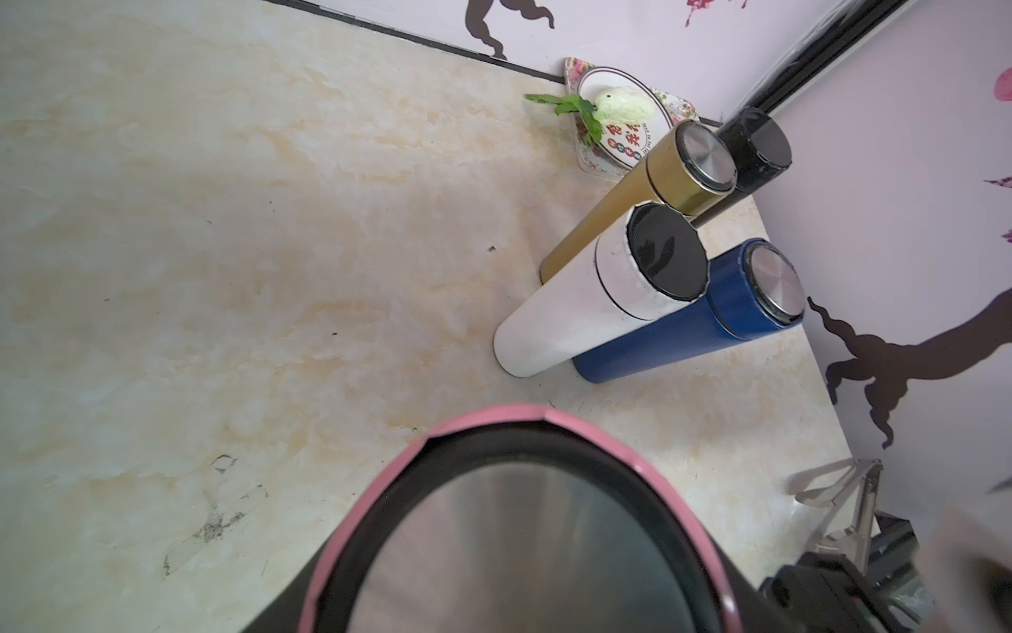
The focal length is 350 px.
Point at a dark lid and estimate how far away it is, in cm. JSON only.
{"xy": [669, 253], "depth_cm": 20.4}
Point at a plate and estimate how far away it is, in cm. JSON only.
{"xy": [627, 141], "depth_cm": 58.1}
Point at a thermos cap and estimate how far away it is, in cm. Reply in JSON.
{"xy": [771, 273], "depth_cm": 24.1}
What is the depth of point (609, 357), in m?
0.365
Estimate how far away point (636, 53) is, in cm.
61.3
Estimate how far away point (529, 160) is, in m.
0.498
